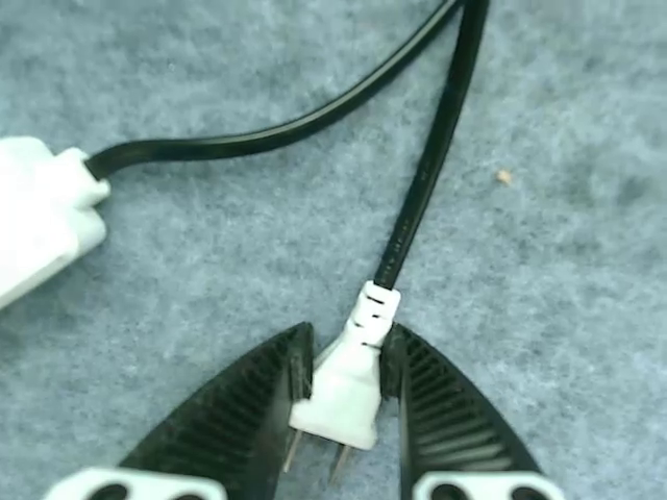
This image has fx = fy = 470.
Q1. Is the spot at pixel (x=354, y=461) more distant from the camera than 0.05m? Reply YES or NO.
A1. YES

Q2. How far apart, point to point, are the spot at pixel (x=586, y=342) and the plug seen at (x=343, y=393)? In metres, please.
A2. 0.062

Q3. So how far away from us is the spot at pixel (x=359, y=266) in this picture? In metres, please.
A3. 0.113

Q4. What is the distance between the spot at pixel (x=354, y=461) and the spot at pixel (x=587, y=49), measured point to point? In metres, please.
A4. 0.115

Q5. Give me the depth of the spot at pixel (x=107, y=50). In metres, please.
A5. 0.100

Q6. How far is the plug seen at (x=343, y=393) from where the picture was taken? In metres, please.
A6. 0.112

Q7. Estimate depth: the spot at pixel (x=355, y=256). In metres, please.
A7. 0.112

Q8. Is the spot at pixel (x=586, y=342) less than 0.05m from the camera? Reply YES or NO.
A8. NO

